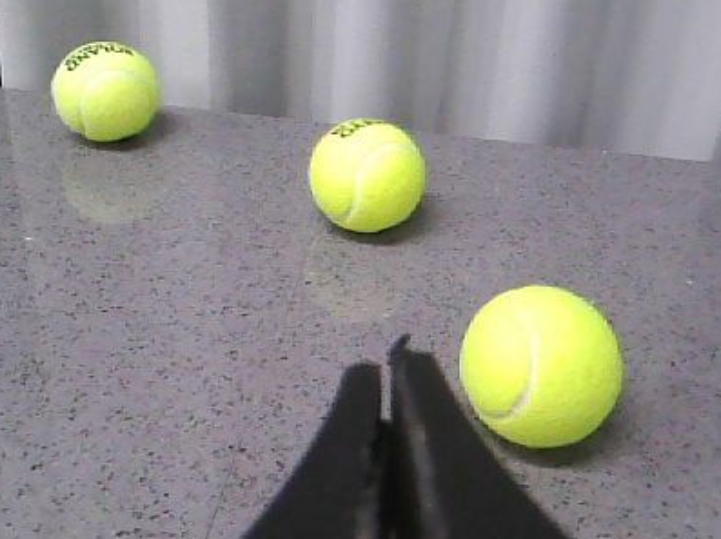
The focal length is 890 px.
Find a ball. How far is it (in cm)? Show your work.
Pixel: (540, 363)
Endpoints: (467, 330), (615, 403)
Apparent span = √((615 − 467)² + (403 − 330)²) = 165 px
Actual span ≈ 6.6 cm
Depth = focal length × actual span / apparent span = 890 × 6.6 / 165 = 35.6 cm
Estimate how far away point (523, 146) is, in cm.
65.5
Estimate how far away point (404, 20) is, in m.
0.663
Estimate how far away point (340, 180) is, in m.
0.497
